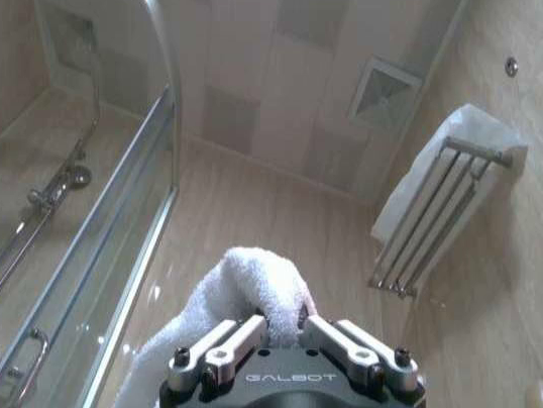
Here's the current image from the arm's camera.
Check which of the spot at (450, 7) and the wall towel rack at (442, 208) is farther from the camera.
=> the spot at (450, 7)
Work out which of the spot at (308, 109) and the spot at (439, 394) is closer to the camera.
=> the spot at (439, 394)
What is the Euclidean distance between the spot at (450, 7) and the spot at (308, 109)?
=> 0.69 m
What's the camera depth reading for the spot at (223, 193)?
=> 1.71 m
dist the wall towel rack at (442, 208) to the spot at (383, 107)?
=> 0.69 m
